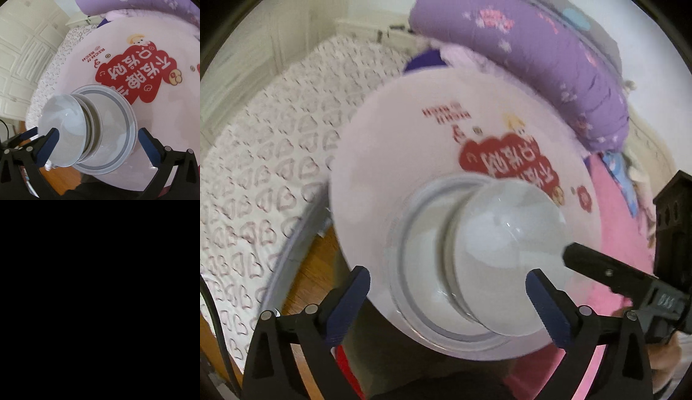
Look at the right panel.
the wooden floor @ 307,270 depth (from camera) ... 34.1 inches
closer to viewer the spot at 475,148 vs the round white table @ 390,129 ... The round white table @ 390,129
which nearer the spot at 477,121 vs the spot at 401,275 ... The spot at 401,275
